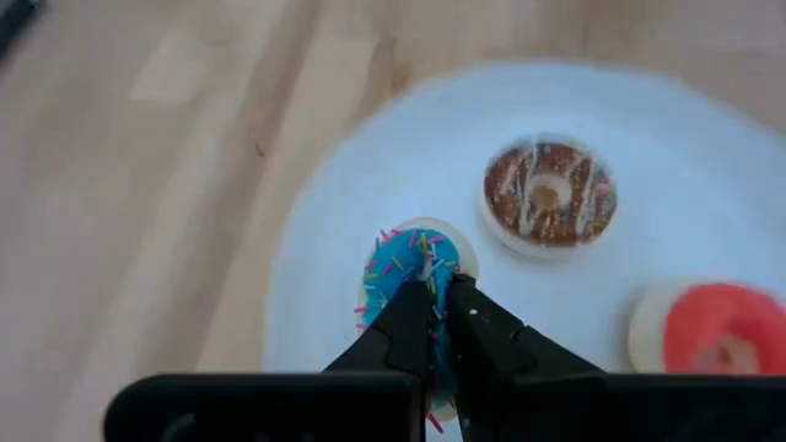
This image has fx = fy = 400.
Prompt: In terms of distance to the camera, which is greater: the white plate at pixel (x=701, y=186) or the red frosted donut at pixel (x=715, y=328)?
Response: the white plate

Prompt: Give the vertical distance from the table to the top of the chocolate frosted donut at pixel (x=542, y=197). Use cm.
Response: roughly 2.1cm

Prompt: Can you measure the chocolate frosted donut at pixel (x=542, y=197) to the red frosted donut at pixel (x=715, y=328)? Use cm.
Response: roughly 5.8cm

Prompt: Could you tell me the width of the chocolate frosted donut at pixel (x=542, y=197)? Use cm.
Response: roughly 4.1cm

